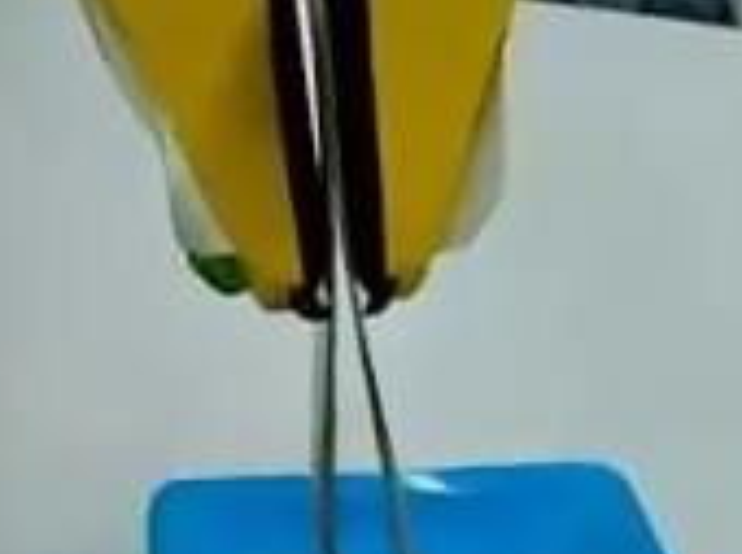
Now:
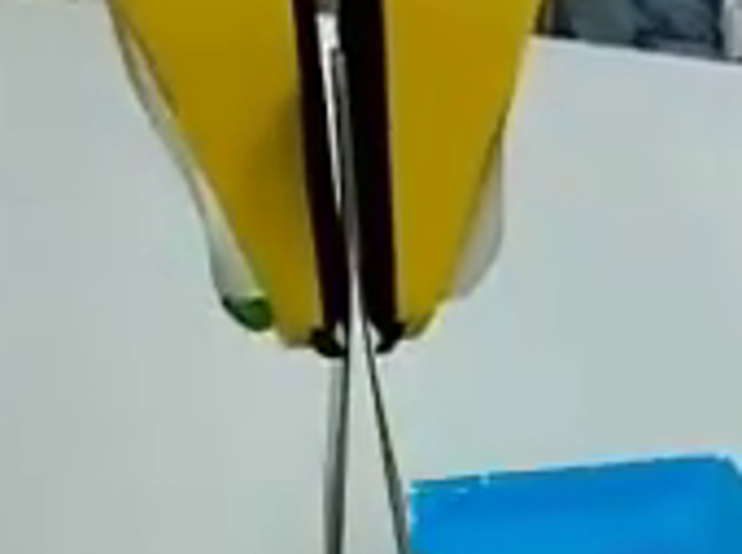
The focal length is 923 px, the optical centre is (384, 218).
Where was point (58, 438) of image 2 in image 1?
out of view
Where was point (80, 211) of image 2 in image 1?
out of view
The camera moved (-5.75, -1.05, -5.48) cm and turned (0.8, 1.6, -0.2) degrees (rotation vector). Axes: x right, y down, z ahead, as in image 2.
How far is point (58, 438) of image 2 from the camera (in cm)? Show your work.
Match in image 1: out of view, so can't triangulate
Depth ≈ 31.4 cm
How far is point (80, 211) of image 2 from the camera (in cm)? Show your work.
Match in image 1: out of view, so can't triangulate
Depth ≈ 44.5 cm
